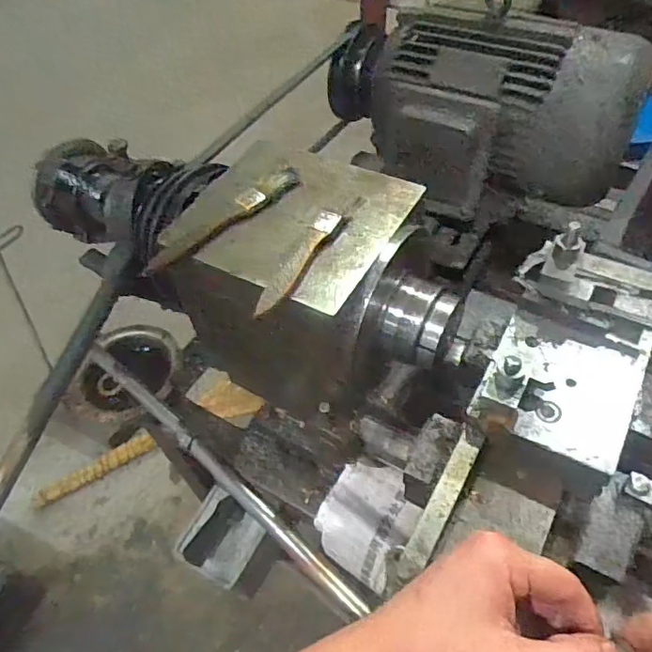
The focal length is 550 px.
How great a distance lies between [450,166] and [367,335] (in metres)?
0.28

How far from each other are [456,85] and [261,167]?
0.29 meters

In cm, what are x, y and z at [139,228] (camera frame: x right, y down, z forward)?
(-18.2, -9.5, 53.8)

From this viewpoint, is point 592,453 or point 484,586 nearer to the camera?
point 484,586

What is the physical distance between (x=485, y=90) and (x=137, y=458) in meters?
1.31

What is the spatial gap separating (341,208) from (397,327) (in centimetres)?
10.8

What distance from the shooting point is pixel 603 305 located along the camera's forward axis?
1.555 feet

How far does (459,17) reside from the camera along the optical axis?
64.7 cm

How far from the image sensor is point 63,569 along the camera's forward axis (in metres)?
1.34

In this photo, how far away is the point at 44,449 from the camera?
4.565 feet

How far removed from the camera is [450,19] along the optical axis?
25.54 inches

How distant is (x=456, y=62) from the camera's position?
633 mm

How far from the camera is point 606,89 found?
58.1 centimetres

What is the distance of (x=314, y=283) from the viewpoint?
410mm

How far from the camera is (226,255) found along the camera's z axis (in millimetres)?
436

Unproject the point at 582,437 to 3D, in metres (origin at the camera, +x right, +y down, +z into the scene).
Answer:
(0.199, 0.086, 0.428)

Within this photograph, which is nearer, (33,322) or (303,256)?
(303,256)

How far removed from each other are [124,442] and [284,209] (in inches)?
48.23

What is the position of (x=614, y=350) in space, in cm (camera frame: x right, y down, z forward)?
(24.4, 2.1, 46.6)

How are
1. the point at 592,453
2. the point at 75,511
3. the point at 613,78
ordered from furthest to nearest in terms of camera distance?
1. the point at 75,511
2. the point at 613,78
3. the point at 592,453

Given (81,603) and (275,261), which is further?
(81,603)

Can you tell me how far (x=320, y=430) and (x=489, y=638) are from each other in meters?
0.30

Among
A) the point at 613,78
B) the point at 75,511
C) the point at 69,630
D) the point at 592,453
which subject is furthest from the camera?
the point at 75,511
